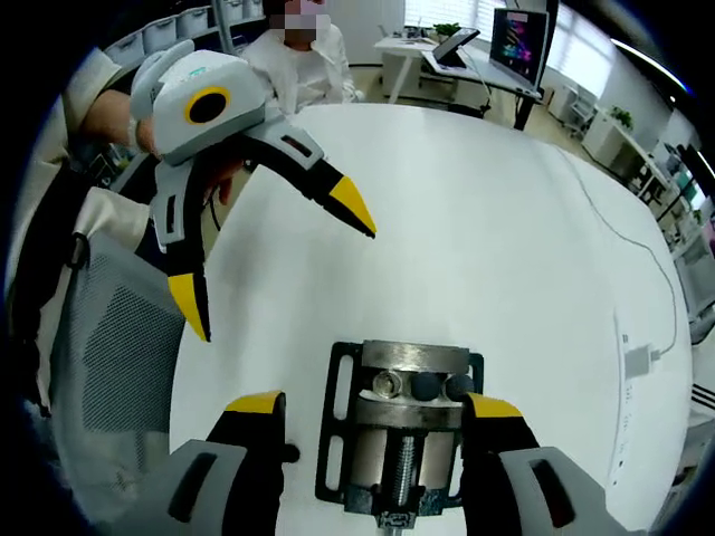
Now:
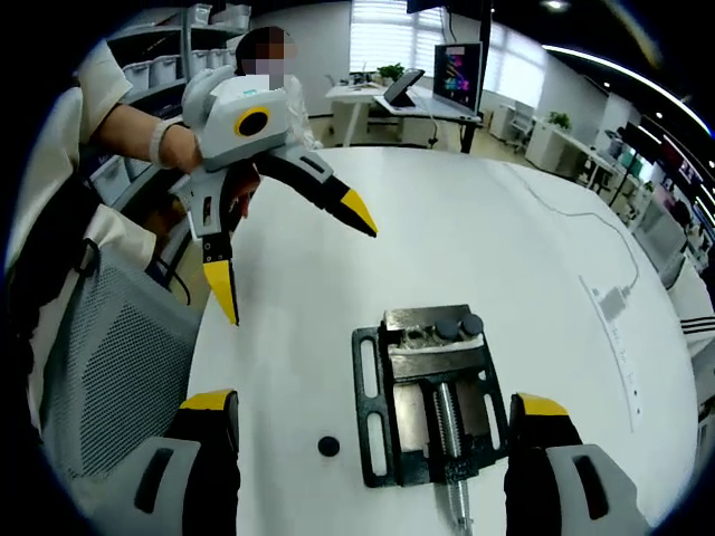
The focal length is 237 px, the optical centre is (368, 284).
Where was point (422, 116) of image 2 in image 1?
[474, 80]
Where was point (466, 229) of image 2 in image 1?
[502, 229]
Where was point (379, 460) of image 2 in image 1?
[333, 478]
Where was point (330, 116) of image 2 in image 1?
[379, 66]
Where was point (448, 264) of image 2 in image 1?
[469, 273]
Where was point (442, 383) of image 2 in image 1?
[408, 436]
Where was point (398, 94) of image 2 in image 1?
[446, 52]
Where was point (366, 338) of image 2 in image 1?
[348, 354]
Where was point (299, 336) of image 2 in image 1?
[280, 337]
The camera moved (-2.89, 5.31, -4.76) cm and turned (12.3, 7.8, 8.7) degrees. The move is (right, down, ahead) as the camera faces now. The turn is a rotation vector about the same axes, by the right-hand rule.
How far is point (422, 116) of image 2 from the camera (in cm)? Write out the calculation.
Match in image 1: (474, 80)
Lens distortion: too large to triangulate
Estimated depth: about 51.0 cm
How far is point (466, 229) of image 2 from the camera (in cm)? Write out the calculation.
Match in image 1: (502, 229)
Lens distortion: too large to triangulate
Estimated depth: about 34.0 cm
